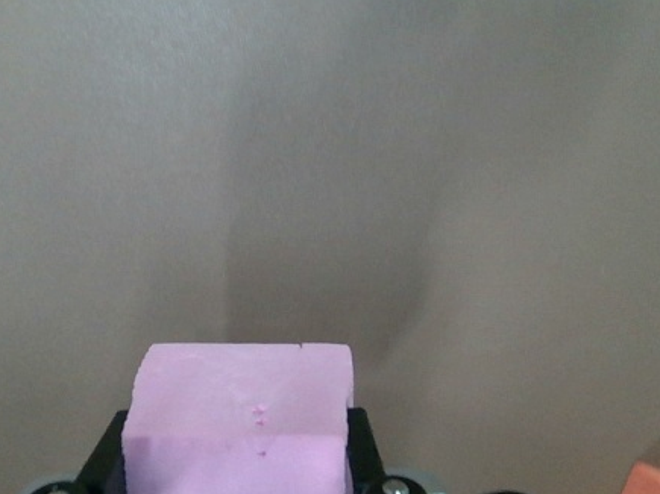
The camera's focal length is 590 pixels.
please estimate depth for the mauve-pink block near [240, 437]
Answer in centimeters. 14.1 centimeters
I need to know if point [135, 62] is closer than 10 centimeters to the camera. No
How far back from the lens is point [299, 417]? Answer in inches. 5.9 inches
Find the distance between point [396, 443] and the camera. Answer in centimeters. 26.9 centimeters
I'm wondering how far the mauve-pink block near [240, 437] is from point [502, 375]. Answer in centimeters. 16.3 centimeters
